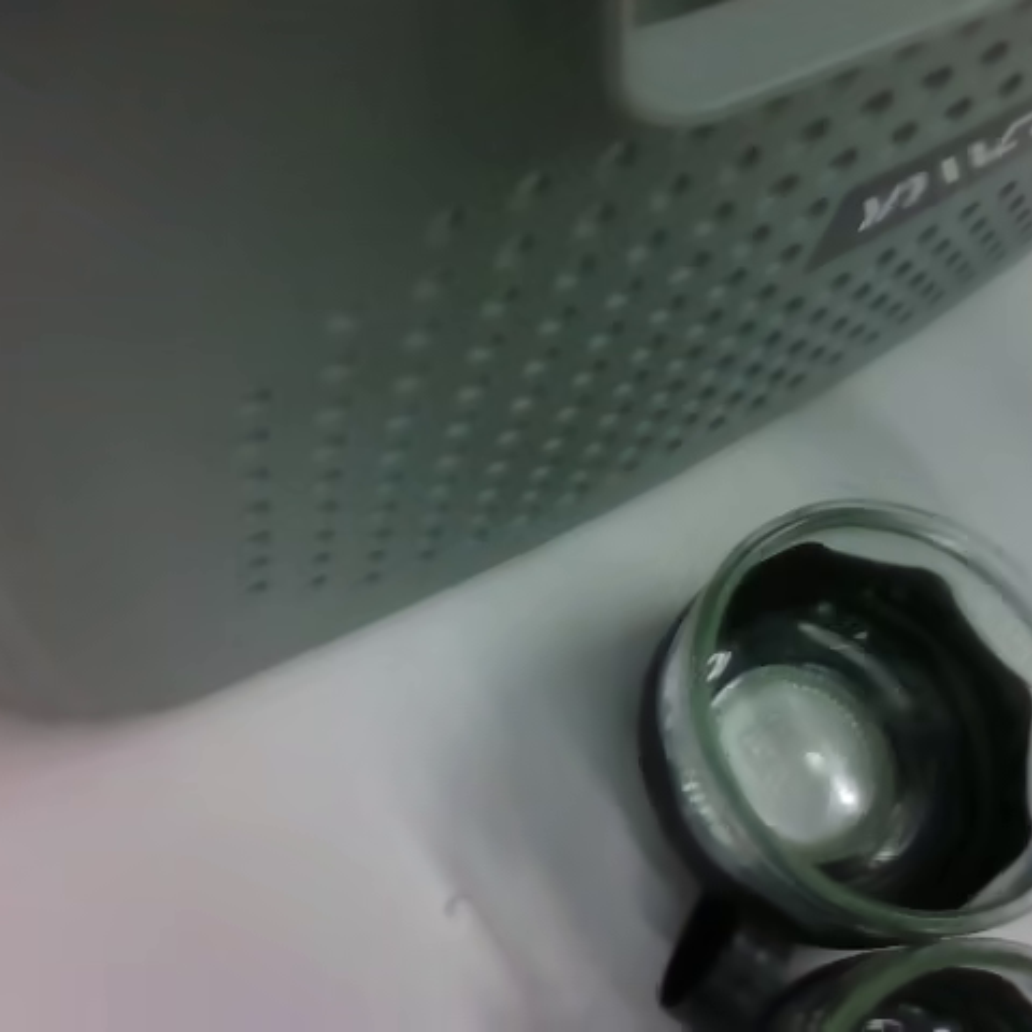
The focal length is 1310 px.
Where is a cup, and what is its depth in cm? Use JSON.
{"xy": [871, 732], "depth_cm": 26.8}
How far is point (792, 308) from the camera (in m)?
0.215
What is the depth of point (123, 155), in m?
0.100
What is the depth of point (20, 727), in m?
0.233
